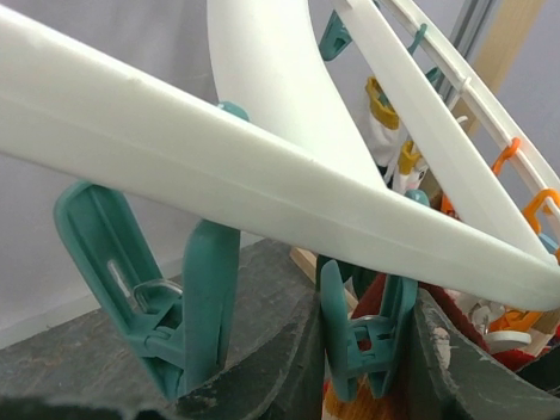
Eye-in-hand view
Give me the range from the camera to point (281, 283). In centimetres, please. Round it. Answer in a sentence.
In this image, the depth of point (281, 283) is roughly 65 cm.
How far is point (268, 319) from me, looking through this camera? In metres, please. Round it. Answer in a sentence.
In camera coordinates, point (268, 319) has a depth of 0.61 m.
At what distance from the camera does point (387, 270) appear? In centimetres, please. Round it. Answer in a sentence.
Point (387, 270) has a depth from the camera of 10 cm.
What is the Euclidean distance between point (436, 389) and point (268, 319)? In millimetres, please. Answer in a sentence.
From point (436, 389) to point (268, 319) it is 541 mm.
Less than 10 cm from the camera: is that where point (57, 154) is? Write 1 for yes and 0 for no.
1
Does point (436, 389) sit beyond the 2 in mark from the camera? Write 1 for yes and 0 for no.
1
